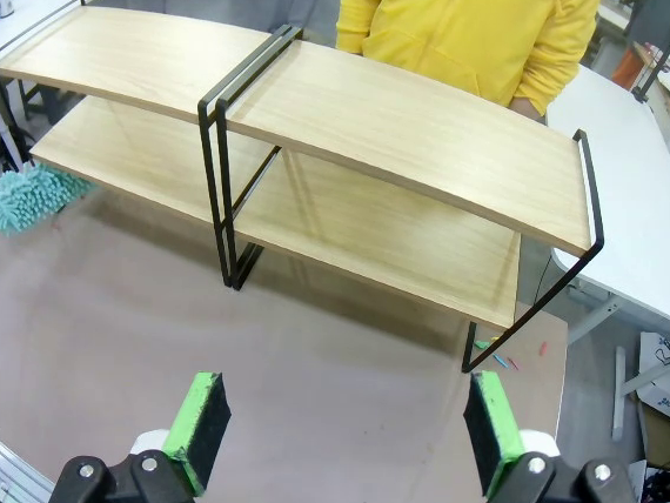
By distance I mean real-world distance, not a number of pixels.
A straight line from the point at (629,426) to the point at (515,33) would be 167 cm long.
Looking at the point at (410,315) and the point at (256,377), the camera sits closer to the point at (256,377).
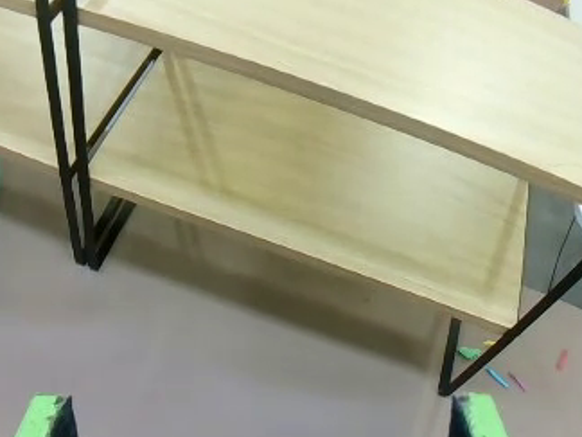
A straight line from the point at (575,329) to the point at (317,378) would be 33 cm long.
Looking at the point at (24,211) and the point at (361,56), the camera sits closer to the point at (361,56).
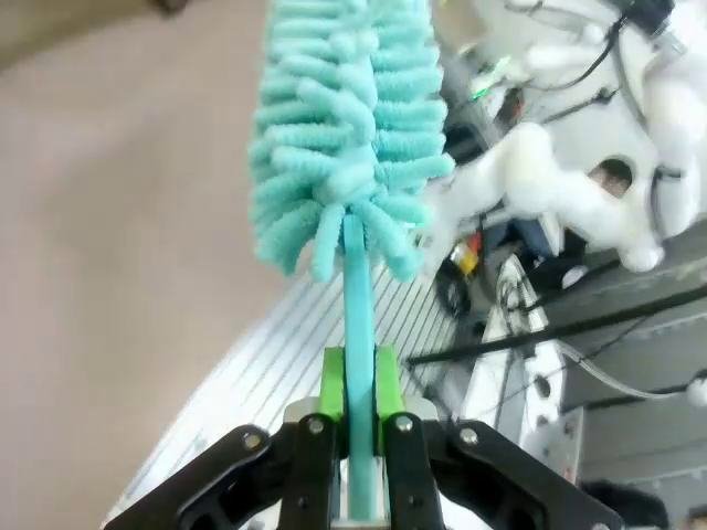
A straight line from the point at (29,245) to the point at (361,18) would be 37 cm long.
Looking at the point at (361,18) and the point at (73,261), the camera sits closer to the point at (361,18).
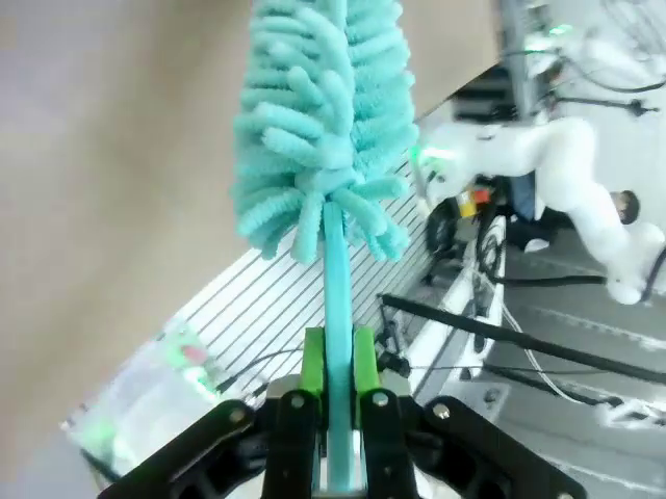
A straight line from the point at (661,255) to the point at (60,351) would be 92 cm long.
Looking at the point at (137,201) and the point at (313,397), the camera sits closer to the point at (313,397).
